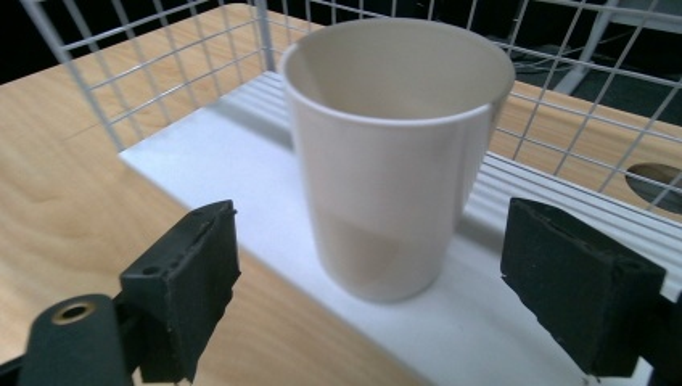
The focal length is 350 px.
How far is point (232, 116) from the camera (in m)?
0.274
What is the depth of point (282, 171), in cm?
22.6
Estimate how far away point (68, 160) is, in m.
0.269
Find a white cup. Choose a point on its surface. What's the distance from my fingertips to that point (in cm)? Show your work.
Where the fingertips would meet: pixel (368, 213), depth ≈ 11.2 cm
White cup: pixel (399, 84), depth ≈ 14.3 cm
Ahead = object depth - fingertip depth = 14.3 - 11.2 = 3.1 cm
Right of the fingertips ≈ 1.5 cm
Down from the fingertips ≈ -5.1 cm
Straight-line distance = sqrt(ahead^2 + right^2 + down^2) = sqrt(3.1^2 + 1.5^2 + (-5.1)^2) = 6.2 cm
